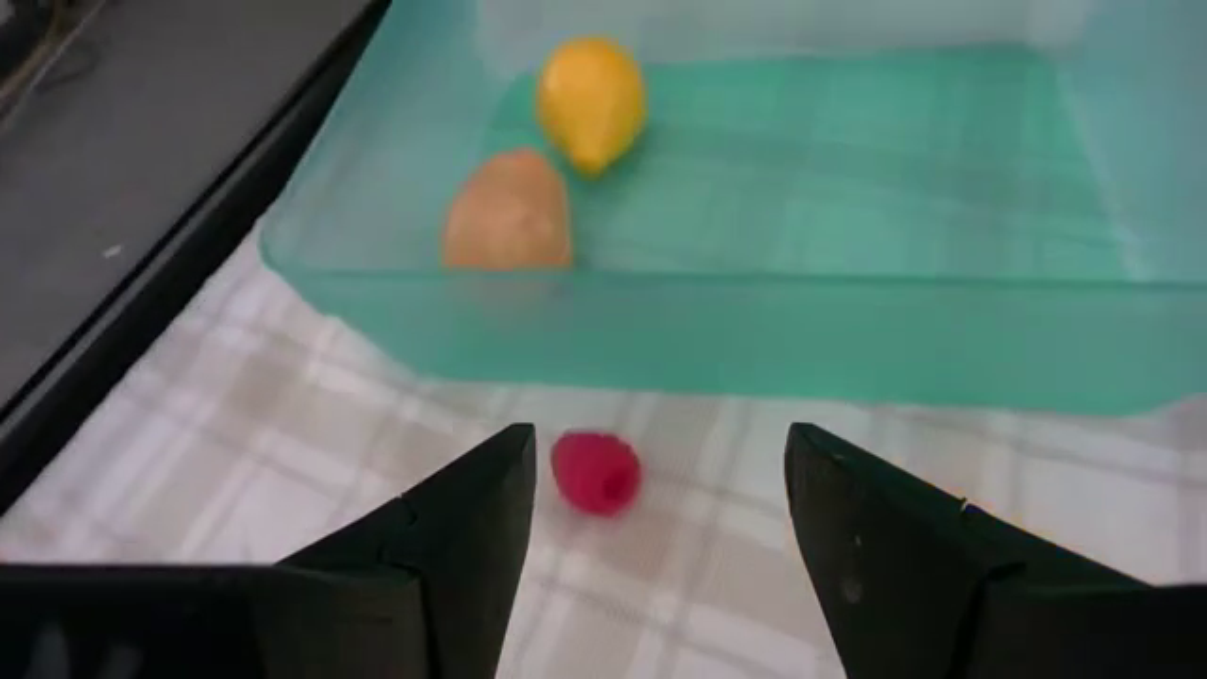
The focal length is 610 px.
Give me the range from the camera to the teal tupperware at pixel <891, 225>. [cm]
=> about 21.0 centimetres
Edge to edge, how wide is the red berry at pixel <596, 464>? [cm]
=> about 2.4 centimetres
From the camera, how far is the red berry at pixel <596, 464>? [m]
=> about 0.169 metres
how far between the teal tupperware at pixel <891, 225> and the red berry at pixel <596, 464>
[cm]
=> about 13.2 centimetres
